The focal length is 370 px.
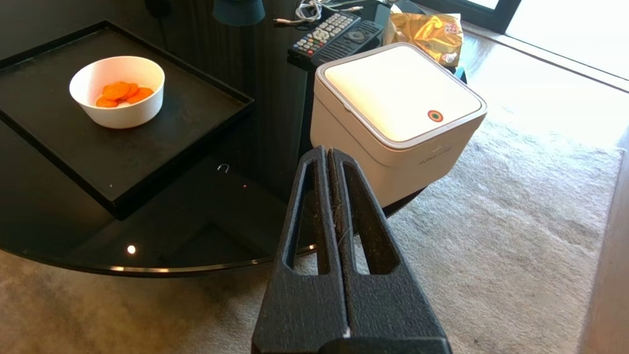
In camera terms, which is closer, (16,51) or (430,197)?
(16,51)

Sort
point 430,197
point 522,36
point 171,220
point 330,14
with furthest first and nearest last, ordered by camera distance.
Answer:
point 522,36
point 430,197
point 330,14
point 171,220

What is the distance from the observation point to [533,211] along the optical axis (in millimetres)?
1095

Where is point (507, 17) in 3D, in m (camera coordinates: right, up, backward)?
(0.882, 0.735, -1.715)

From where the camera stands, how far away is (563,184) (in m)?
1.184

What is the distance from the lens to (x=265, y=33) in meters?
0.710

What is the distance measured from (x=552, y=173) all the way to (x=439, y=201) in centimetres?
43.0

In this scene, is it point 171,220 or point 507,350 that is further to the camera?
point 507,350

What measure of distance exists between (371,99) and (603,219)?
107.0cm

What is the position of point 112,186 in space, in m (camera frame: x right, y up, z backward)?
(-0.244, -0.011, -0.433)

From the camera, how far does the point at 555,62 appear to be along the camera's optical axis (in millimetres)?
1644

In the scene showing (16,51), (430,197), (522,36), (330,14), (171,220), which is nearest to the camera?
(171,220)

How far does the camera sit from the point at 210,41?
2.200ft

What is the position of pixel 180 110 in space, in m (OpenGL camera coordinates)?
(-0.196, 0.097, -0.529)

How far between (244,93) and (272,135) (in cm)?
10.7

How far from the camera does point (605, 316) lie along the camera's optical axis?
917mm

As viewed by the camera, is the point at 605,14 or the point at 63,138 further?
the point at 605,14

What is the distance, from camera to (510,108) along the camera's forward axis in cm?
140.6

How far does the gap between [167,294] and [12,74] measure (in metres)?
0.503

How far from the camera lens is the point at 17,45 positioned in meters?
0.601

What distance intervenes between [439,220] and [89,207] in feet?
2.865

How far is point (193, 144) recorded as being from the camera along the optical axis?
0.482 meters

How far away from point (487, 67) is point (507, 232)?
0.843 m
